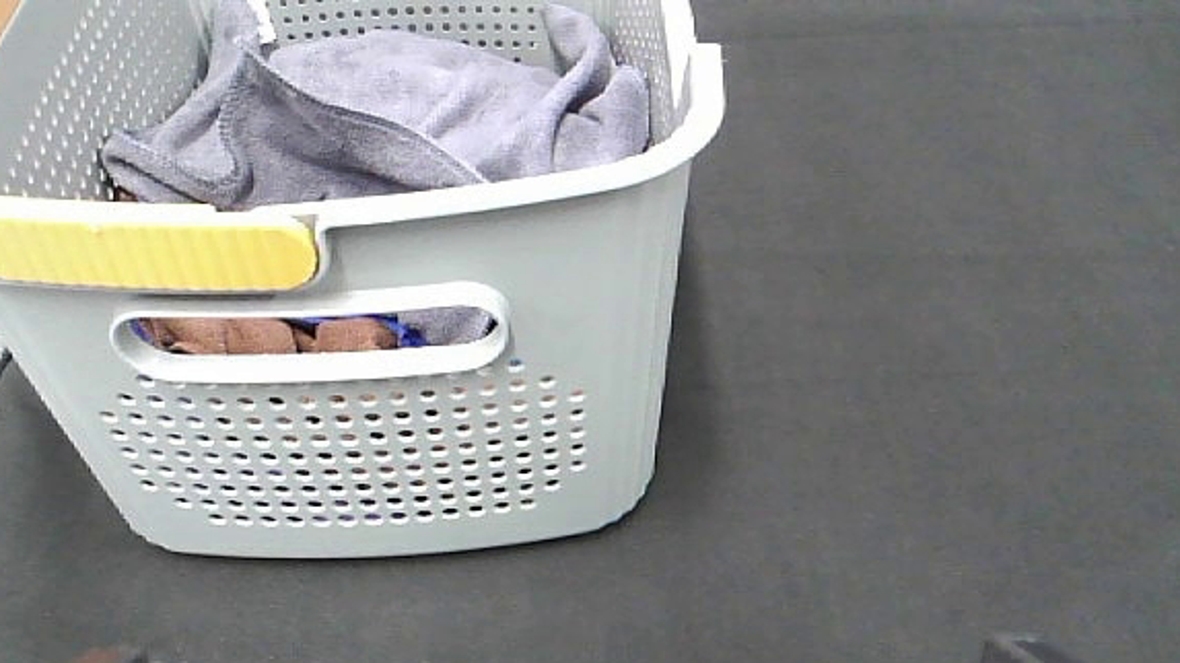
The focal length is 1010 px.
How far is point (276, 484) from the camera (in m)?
0.38
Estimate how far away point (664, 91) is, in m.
0.41
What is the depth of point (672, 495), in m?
0.45
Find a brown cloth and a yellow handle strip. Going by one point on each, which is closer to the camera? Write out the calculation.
Brown cloth: at (248, 336), depth ≈ 43.8 cm
Yellow handle strip: at (114, 246), depth ≈ 27.8 cm
Comparison: 27.8 < 43.8
Closer: yellow handle strip
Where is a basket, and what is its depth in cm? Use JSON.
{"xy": [379, 443], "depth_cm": 36.2}
